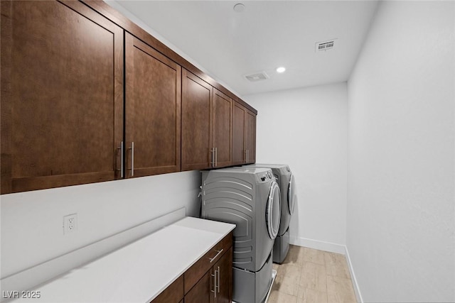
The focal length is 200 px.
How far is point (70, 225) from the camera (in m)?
1.200
